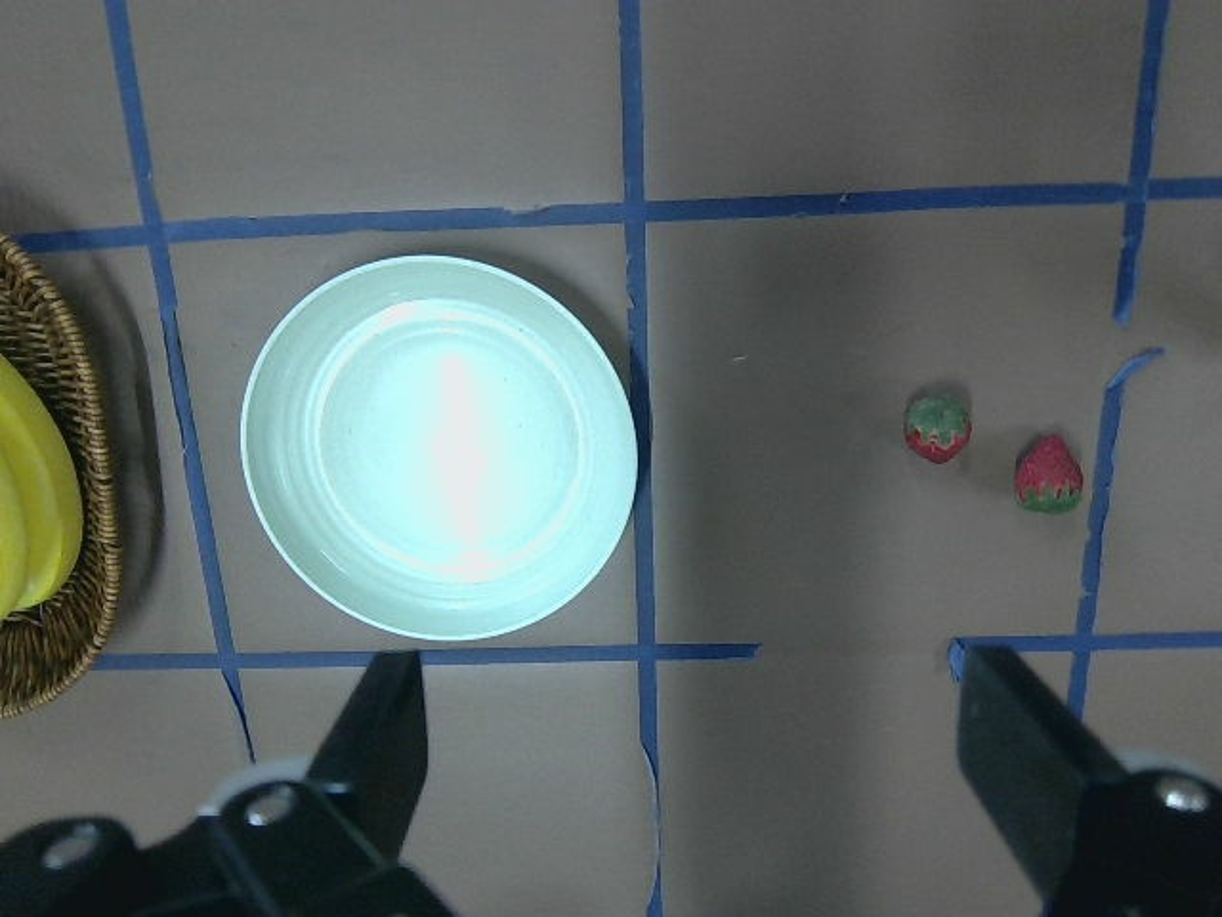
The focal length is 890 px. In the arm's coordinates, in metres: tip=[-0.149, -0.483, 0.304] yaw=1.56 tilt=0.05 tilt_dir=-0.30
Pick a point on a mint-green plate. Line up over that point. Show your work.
Mint-green plate: pixel (440, 440)
Where the gripper would land: (670, 381)
Offset right in the image ≈ -0.120 m
Offset up in the image ≈ -0.028 m
Image right, in the arm's axes = (cos(yaw), sin(yaw)) = (cos(1.56), sin(1.56)) = (0.011, 1.000)
Image up, in the arm's axes = (-sin(yaw), cos(yaw)) = (-1.000, 0.011)
Move = offset right * image right + offset up * image up = -0.120 * (0.011, 1.000) + (-0.028) * (-1.000, 0.011) = (0.027, -0.120) m
Goal = tip + move = (-0.149, -0.483) + (0.027, -0.120) = (-0.122, -0.603) m
Length of the move = sqrt(0.027^2 + (-0.120)^2) = 0.123 m
Lined up before the move (within 0.02 m)? 0.123 >= 0.02, so no
